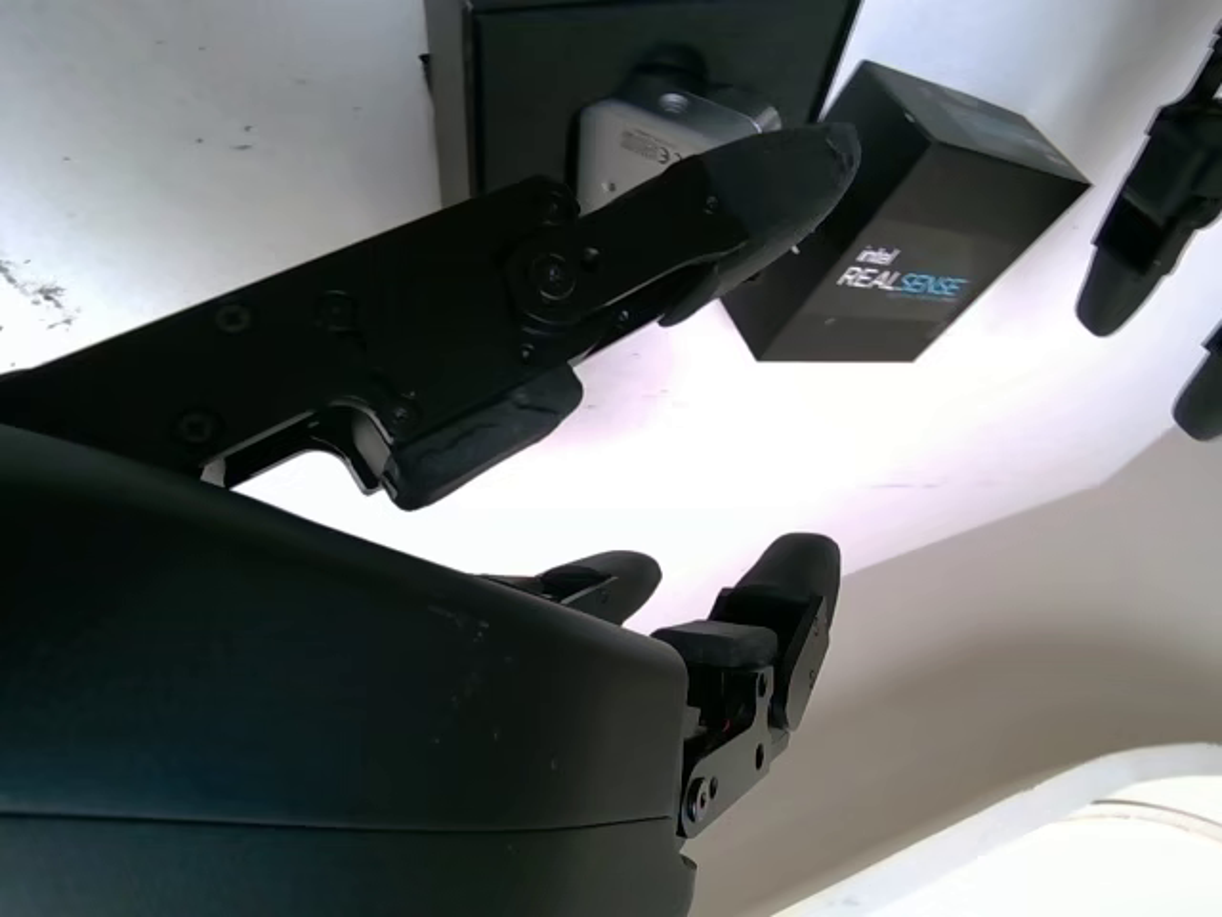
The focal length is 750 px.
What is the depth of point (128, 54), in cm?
15.3
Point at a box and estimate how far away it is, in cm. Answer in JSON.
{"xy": [961, 182], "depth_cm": 23.3}
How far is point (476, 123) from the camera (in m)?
0.155
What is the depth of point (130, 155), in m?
0.168
